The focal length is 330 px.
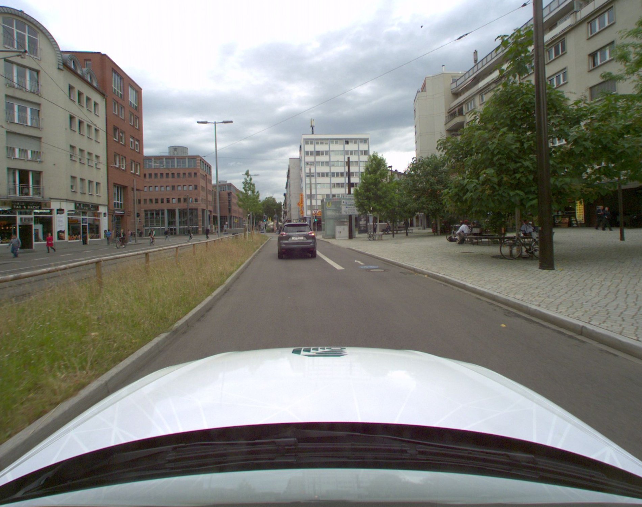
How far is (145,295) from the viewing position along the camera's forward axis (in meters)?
5.58

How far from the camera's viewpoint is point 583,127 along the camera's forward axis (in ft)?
34.5

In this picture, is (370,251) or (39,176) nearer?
(370,251)

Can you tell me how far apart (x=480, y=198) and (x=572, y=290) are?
4.91 m

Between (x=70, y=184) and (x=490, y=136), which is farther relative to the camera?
(x=70, y=184)

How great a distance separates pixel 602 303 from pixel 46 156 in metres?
37.8

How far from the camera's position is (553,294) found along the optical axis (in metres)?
6.39

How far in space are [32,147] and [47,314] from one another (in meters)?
32.0

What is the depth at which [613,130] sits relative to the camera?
931cm

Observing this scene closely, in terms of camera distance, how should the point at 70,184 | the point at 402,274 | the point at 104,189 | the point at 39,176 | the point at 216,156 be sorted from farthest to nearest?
the point at 104,189 → the point at 70,184 → the point at 39,176 → the point at 216,156 → the point at 402,274

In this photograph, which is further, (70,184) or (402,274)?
(70,184)

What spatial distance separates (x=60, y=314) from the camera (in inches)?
198

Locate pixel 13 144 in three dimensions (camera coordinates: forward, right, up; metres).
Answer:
(26.05, -25.52, 8.89)

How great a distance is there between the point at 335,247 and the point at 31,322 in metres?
19.8

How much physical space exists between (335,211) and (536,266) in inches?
1052

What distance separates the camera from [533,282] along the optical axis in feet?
25.1

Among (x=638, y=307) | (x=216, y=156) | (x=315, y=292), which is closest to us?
(x=638, y=307)

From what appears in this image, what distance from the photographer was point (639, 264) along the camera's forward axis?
972 centimetres

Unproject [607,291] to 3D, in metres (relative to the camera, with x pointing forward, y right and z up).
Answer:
(6.66, 5.61, -0.71)

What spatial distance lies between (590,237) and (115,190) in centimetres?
5130

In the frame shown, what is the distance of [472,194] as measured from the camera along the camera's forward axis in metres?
10.9

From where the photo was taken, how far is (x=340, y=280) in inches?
365

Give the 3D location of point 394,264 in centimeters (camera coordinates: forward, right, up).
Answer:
(1235, 274, -35)
